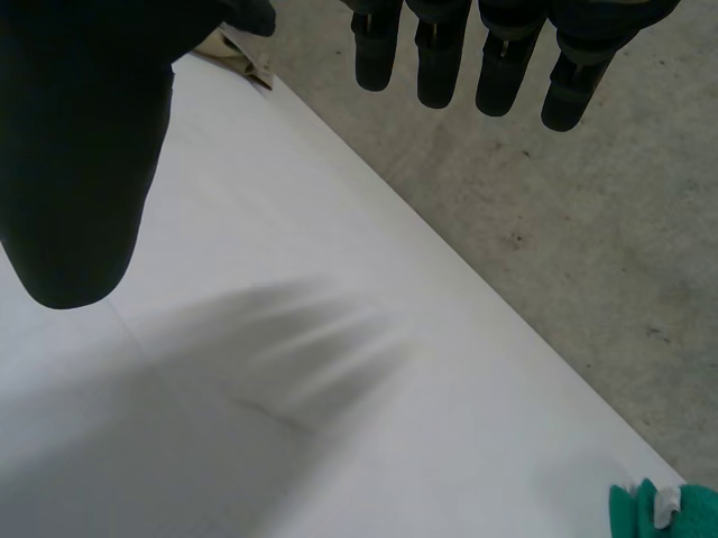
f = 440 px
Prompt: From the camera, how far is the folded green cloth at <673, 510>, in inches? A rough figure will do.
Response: Around 12 in.

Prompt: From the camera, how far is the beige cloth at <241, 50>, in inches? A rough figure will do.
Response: Around 22 in.

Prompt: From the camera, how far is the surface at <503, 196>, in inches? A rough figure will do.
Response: Around 25 in.

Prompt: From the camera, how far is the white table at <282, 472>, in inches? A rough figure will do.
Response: Around 7 in.

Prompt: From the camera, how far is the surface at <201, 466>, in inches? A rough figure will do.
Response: Around 6 in.

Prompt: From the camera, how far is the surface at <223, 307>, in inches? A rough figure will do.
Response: Around 9 in.

